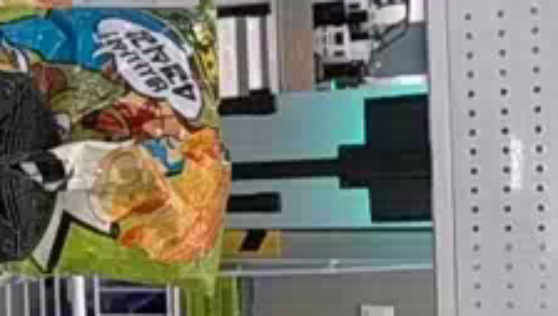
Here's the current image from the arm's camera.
[request] What depth would a depth sensor at the camera report for the point at x=501, y=232?
1) 46.0 cm 2) 74.9 cm
[reply] 1
[request] Distance, the point at x=501, y=160 to the point at x=377, y=252?
1) 170.6 cm 2) 279.9 cm
[reply] 1
[request] How far back from the lens is the point at x=501, y=160?
1) 45.9 cm 2) 10.8 cm 3) 22.2 cm 4) 94.8 cm
[reply] 1
[request] Depth to the point at x=437, y=133, please.
1) 80.5 cm 2) 46.9 cm 3) 27.4 cm 4) 15.9 cm
[reply] 2
[request] camera to the point at x=337, y=172 distance pls
1) 136.1 cm 2) 251.8 cm
[reply] 1
[request] Distance from camera to the point at x=337, y=125 minus distance to the point at x=541, y=294: what is it?
1) 233.0 cm 2) 359.8 cm 3) 555.4 cm 4) 150.9 cm
[reply] 4
[request] Report the depth value at the point at x=377, y=252.
1) 101.5 cm 2) 48.8 cm 3) 211.5 cm
[reply] 3
